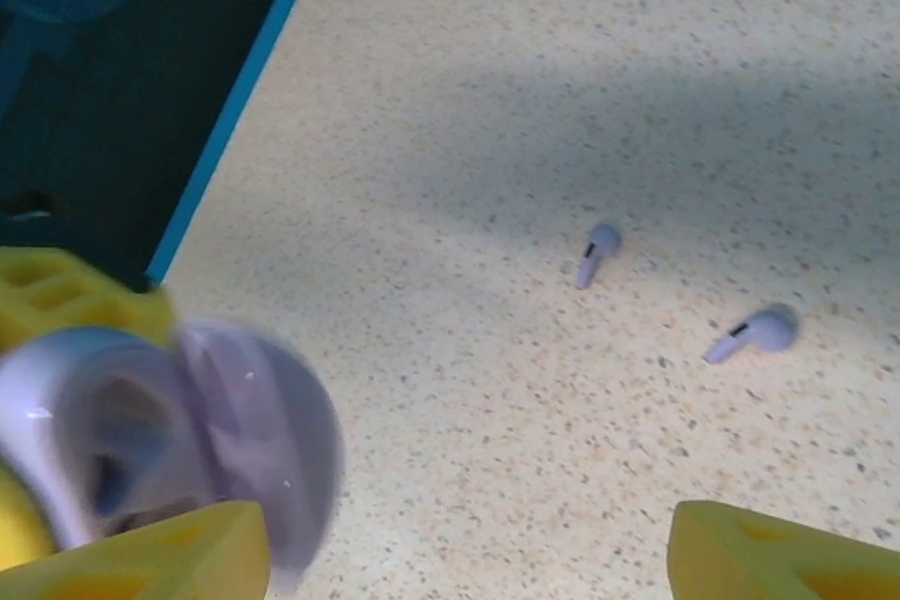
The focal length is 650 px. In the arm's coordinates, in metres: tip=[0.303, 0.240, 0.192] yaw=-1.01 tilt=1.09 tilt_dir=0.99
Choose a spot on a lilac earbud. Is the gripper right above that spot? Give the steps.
Lilac earbud: pixel (772, 328)
Spot straight below the gripper: (799, 582)
Offset right in the picture ≈ 0.014 m, after correcting for the viewing angle (in raw pixels, the point is left of the landing spot)
Offset up in the picture ≈ 0.086 m
Picture right, in the arm's axes = (cos(yaw), sin(yaw)) = (cos(-1.01), sin(-1.01)) = (0.532, -0.847)
Picture up, in the arm's axes = (-sin(yaw), cos(yaw)) = (0.847, 0.532)
Move = offset right · picture right + offset up · picture up = 0.014 · (0.532, -0.847) + 0.086 · (0.847, 0.532) = (0.080, 0.034) m
New position = tip + move = (0.303, 0.240) + (0.080, 0.034) = (0.383, 0.274) m
Distance to move = √(0.080² + 0.034²) = 0.087 m
Lined up (within 0.02 m)? 0.087 ≥ 0.02, so no
